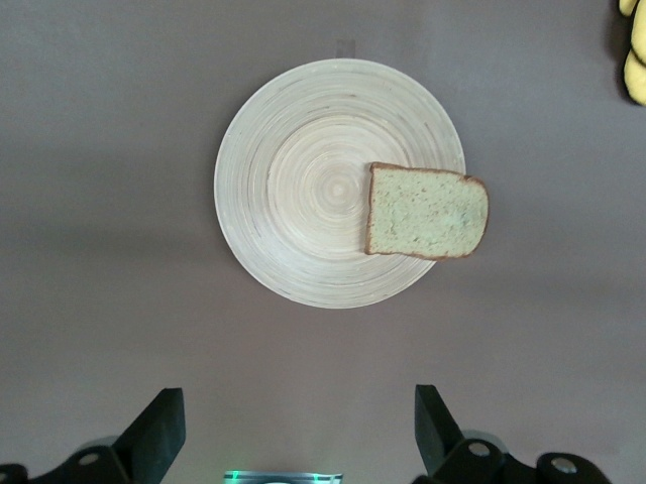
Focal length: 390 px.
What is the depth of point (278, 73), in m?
0.460
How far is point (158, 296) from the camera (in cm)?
52.7
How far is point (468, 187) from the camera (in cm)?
45.9
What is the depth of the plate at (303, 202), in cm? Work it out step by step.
Actual span ≈ 30.2 cm
Opposite edges: (295, 302), (372, 63)
Span in pixels = √((372 − 295)² + (302 − 63)²) = 251 px
Distance = focal length × actual span / span in pixels = 390 × 30.2 / 251 = 46.9 cm
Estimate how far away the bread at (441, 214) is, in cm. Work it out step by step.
Actual span ≈ 14.2 cm
Opposite edges: (369, 208), (488, 219)
Span in pixels = √((488 − 369)² + (219 − 208)²) = 120 px
Distance = focal length × actual span / span in pixels = 390 × 14.2 / 120 = 46.1 cm
